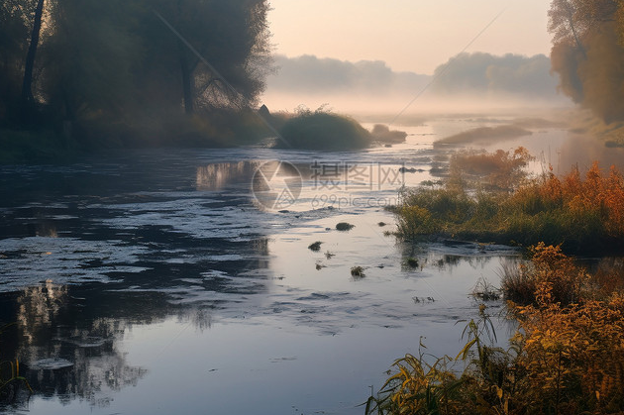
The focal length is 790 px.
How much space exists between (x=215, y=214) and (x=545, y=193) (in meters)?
9.19

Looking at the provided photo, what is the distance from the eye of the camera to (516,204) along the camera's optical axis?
62.5 ft

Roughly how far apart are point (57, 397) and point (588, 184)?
14089mm

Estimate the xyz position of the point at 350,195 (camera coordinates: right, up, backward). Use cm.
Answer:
(132, 41, -2724)

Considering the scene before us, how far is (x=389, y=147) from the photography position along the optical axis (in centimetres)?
5957

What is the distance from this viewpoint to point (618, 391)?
19.4ft

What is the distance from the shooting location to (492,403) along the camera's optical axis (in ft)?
21.4

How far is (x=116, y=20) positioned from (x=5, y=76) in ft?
30.0

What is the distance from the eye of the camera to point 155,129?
2306 inches

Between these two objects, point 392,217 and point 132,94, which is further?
point 132,94

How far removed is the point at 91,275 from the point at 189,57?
50.9 m

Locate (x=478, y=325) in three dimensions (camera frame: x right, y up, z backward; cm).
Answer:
(220, -155, -1039)

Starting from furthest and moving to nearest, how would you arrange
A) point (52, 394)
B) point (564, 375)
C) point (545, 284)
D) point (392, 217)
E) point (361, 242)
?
point (392, 217)
point (361, 242)
point (545, 284)
point (52, 394)
point (564, 375)

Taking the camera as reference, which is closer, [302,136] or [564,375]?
[564,375]

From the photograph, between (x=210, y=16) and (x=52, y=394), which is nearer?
(x=52, y=394)

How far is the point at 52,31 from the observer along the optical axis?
155ft

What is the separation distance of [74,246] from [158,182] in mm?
15118

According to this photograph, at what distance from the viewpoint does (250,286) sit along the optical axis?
517 inches

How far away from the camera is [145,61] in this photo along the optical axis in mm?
60314

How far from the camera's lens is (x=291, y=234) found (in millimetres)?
19040

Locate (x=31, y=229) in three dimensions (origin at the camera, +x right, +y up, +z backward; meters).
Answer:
(-6.80, -0.52, -19.31)

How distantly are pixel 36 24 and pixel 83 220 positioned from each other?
2639cm

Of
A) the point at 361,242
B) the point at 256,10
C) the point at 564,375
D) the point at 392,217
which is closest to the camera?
the point at 564,375
